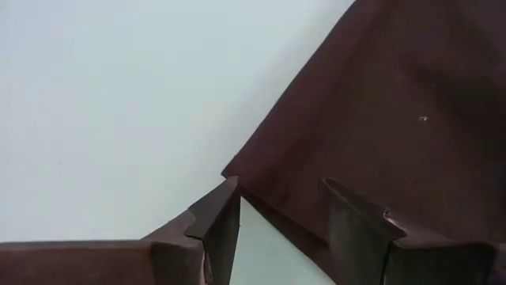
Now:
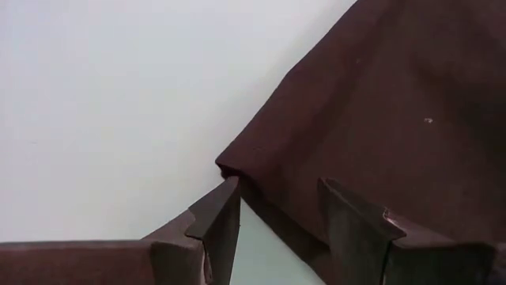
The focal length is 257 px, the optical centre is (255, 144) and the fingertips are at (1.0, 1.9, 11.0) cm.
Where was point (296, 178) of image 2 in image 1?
[295, 182]
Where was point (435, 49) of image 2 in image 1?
[427, 46]
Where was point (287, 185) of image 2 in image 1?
[287, 189]
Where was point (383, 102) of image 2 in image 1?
[376, 103]
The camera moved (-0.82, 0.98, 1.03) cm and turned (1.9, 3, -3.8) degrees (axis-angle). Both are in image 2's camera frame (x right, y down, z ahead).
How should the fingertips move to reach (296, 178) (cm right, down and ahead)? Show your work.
Same point in image 1: (295, 182)
Lens distortion: small
With the camera's turn undone = (295, 182) rotated by (-1.9, -3, 3.8) degrees = (279, 193)
Disparity in x = 279 − 296 = -17 px
Pixels from centre = 279 − 255 = 24 px
Depth = (focal length × move right − pixels from centre × move ahead) ÷ disparity = (257 × (-0.82) − 24 × 1.03) ÷ (-17) = (-210.74 − 24.72) ÷ (-17) = -235.46 ÷ (-17) = 13.9 cm
Right of the camera = (x − centre x) × depth ÷ focal length = (296 − 255) × 13.9 ÷ 257 = 2.2 cm
Down from the camera = (y − centre y) × depth ÷ focal length = (178 − 144) × 13.9 ÷ 257 = 1.8 cm
Offset = (right, down, depth) − fingertips = (2.2, 1.8, 13.9) − (1.0, 1.9, 11.0) = (1.2, -0.1, 2.9) cm
Would the fingertips close on that exact spot? no
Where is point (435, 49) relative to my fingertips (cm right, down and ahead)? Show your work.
Same point in image 1: (427, 46)
Lens distortion: small
With the camera's turn undone = (427, 46) rotated by (-1.9, -3, 3.8) degrees = (412, 69)
Disparity in x = 412 − 435 = -23 px
Pixels from centre = 412 − 255 = 157 px
Depth = (focal length × move right − pixels from centre × move ahead) ÷ disparity = (257 × (-0.82) − 157 × 1.03) ÷ (-23) = (-210.74 − 161.71) ÷ (-23) = -372.45 ÷ (-23) = 16.2 cm
Right of the camera ≈ 11.5 cm
Down from the camera ≈ -6.1 cm
Offset = (right, down, depth) − fingertips = (11.5, -6.1, 16.2) − (1.0, 1.9, 11.0) = (10.5, -8.0, 5.2) cm
Would the fingertips close on that exact spot? no
